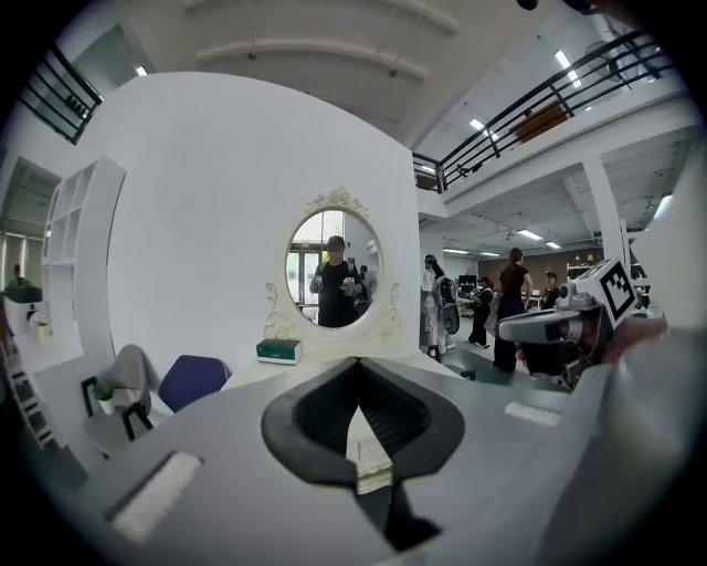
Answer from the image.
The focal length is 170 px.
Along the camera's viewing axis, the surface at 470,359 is 2203 mm out.
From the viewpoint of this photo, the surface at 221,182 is 588 mm away.
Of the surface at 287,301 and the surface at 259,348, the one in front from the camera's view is the surface at 259,348.
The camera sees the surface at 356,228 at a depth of 765 mm.
